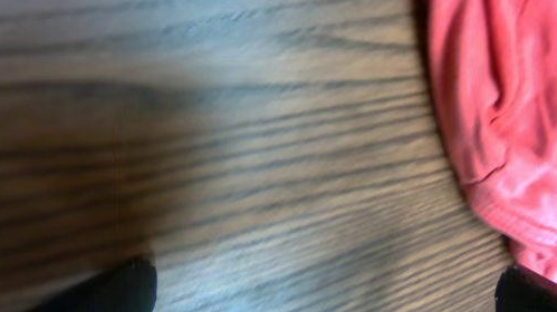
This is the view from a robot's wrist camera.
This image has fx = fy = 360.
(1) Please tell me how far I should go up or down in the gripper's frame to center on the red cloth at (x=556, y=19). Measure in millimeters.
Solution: 56 millimeters up
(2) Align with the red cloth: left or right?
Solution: Right
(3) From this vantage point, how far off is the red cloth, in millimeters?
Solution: 144 millimeters
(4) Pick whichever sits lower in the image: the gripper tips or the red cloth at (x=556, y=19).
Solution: The gripper tips
